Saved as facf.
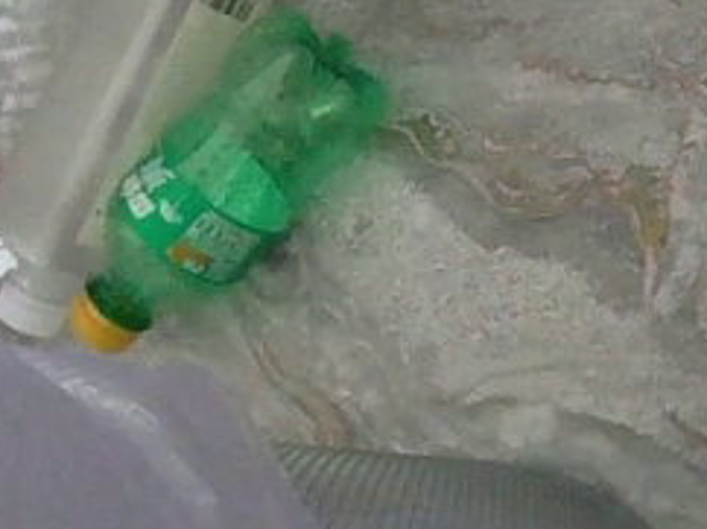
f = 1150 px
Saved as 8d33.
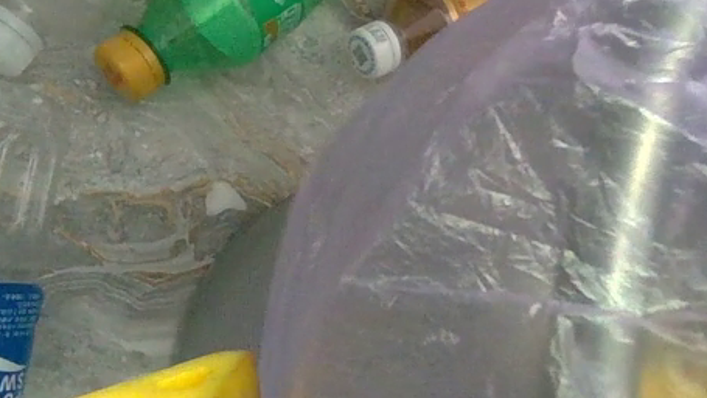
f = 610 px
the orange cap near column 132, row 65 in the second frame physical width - 2.5 cm
